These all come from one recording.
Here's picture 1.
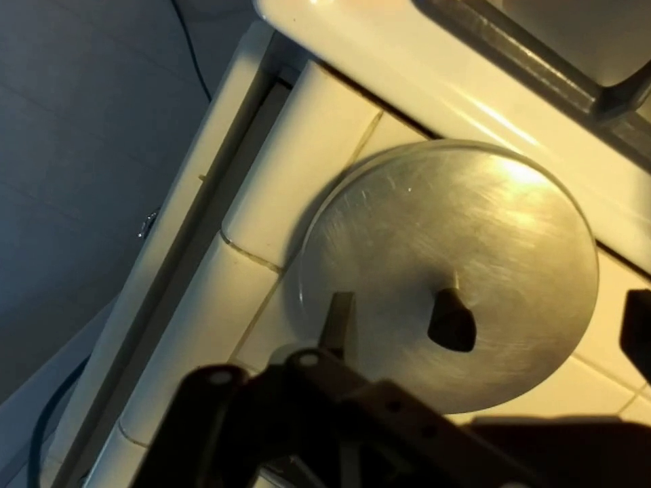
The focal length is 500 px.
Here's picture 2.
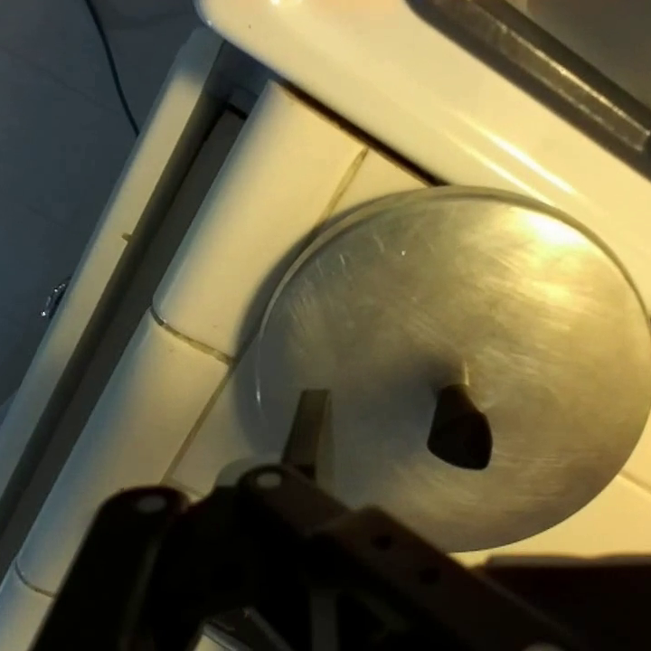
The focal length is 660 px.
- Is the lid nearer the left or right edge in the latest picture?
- right
